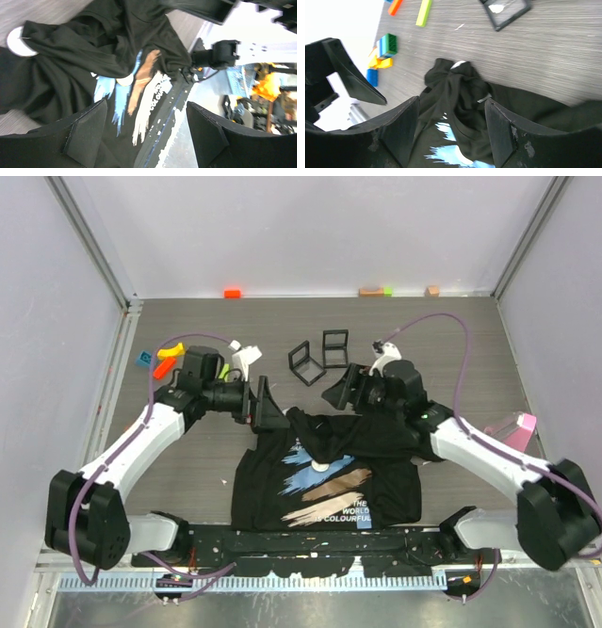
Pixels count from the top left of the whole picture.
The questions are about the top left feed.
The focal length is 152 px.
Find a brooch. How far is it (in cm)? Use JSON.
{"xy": [19, 42], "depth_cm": 19.7}
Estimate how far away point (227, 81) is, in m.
0.852
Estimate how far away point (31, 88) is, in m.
0.194
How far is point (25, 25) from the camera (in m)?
0.202
